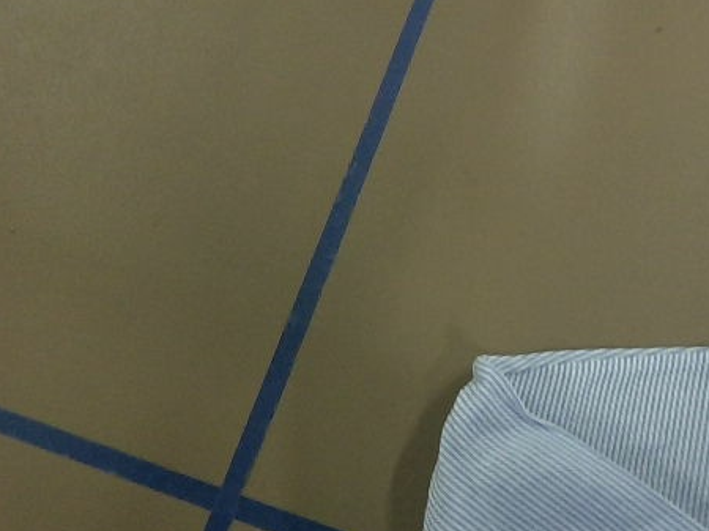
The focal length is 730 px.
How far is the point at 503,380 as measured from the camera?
29.1 cm

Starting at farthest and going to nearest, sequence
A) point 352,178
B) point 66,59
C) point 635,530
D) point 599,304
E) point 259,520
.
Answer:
1. point 66,59
2. point 352,178
3. point 599,304
4. point 259,520
5. point 635,530

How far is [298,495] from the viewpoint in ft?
1.00

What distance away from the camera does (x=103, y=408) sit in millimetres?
324

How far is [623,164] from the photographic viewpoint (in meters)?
0.35

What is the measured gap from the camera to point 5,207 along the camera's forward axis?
36.1 centimetres

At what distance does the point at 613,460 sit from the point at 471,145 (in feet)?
0.53

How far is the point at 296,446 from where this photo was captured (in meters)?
0.31

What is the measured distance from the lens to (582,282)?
32.7 centimetres

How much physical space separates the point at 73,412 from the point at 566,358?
0.21m

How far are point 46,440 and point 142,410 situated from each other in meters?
0.04

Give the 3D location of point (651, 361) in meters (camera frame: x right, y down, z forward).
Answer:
(0.131, 0.042, 0.312)

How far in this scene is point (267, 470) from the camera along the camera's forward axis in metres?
0.31

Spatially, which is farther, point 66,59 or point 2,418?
point 66,59

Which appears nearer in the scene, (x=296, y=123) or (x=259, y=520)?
(x=259, y=520)

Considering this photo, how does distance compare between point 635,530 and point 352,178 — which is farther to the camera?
point 352,178

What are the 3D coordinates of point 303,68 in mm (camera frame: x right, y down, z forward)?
(-25, -98, 376)

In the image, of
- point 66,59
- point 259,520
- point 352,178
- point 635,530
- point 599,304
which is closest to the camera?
point 635,530

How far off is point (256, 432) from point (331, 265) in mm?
82

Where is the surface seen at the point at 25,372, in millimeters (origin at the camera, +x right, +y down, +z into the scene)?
(-143, 47, 332)

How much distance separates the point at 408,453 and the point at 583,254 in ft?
0.40

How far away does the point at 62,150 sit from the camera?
14.54 inches

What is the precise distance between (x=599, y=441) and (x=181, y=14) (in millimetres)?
294
